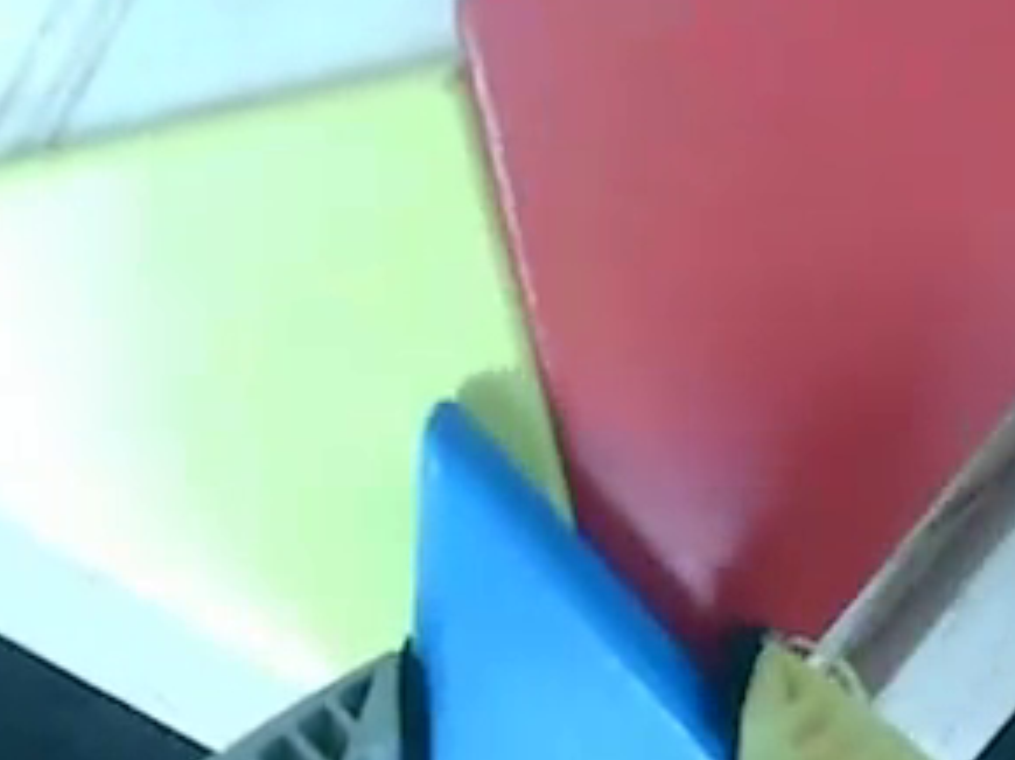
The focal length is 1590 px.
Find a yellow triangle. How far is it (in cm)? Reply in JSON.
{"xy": [169, 344], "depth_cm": 12.5}
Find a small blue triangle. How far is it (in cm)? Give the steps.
Location: (572, 723)
Opposite edges: (428, 691), (711, 704)
Apparent size = √((711 - 428)² + (704 - 691)²) = 283 px
Physical size ≈ 2.1 cm
Depth = focal length × physical size / apparent size = 1590 × 2.1 / 283 = 11.8 cm
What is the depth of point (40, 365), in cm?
12.6
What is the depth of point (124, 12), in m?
0.12
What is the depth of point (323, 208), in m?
0.12
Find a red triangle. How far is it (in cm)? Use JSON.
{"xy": [831, 155], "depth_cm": 11.4}
